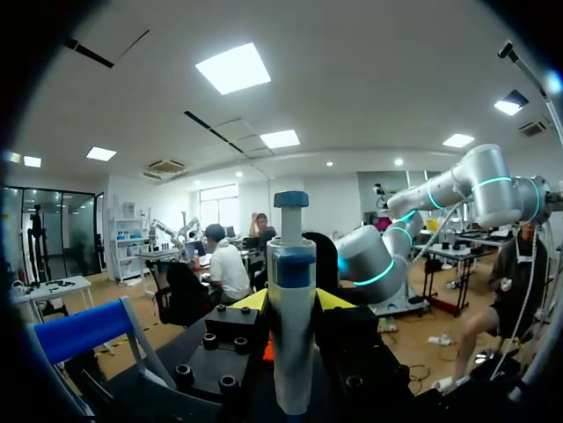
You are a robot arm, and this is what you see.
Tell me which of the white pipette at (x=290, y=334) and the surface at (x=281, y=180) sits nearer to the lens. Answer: the white pipette at (x=290, y=334)
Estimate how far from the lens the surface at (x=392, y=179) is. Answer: 5.04 m
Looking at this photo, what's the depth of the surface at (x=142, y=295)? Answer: 2.34 m
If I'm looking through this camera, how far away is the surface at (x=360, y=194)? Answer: 5.19 m
